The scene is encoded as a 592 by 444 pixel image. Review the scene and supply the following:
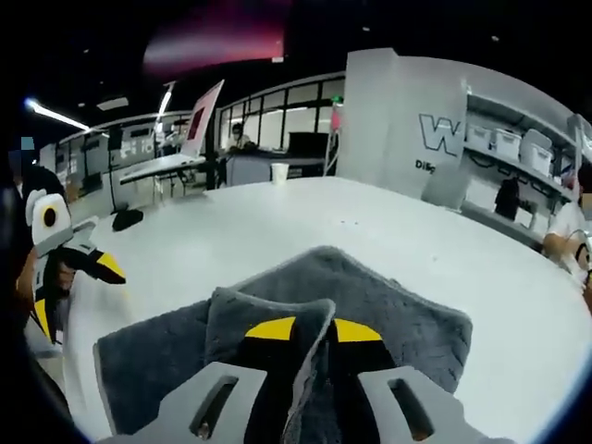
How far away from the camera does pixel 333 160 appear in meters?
3.033

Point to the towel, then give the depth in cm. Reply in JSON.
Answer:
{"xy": [388, 314], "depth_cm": 19.4}

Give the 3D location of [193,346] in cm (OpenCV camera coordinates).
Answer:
(-10.2, 10.4, 13.3)

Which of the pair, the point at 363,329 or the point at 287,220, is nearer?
the point at 363,329

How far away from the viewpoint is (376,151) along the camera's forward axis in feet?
8.726

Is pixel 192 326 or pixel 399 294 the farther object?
pixel 399 294

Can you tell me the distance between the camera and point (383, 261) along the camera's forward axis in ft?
1.049

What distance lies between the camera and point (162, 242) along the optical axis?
30.7 cm

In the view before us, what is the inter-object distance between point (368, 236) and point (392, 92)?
9.716 feet

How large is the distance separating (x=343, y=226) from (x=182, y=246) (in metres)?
0.347

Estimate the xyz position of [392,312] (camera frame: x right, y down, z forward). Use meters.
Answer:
(0.100, 0.094, 0.198)

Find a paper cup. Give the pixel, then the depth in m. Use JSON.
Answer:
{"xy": [279, 173], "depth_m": 0.806}

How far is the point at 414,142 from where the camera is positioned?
2.357 metres

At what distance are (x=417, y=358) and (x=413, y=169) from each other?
2988 millimetres

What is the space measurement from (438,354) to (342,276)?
0.525 ft

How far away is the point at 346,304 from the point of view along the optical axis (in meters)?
0.208

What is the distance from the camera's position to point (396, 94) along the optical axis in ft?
7.072

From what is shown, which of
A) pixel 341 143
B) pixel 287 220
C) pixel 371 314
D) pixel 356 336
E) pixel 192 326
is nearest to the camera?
pixel 356 336

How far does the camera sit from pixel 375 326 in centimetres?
17.9
